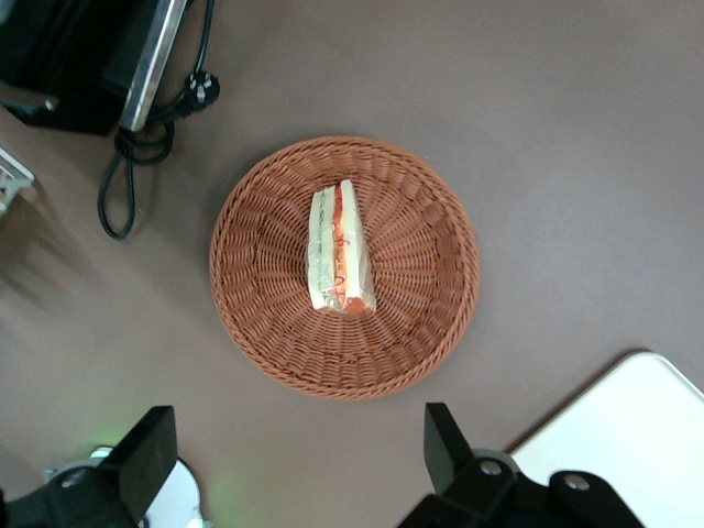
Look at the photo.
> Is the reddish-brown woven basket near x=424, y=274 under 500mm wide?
yes
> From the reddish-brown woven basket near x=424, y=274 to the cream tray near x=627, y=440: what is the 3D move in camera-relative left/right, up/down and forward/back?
258mm to the right; 206mm down; 31mm forward
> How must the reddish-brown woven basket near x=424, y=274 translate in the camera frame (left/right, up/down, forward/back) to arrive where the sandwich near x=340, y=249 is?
94mm to the left; 25mm up; 80mm back
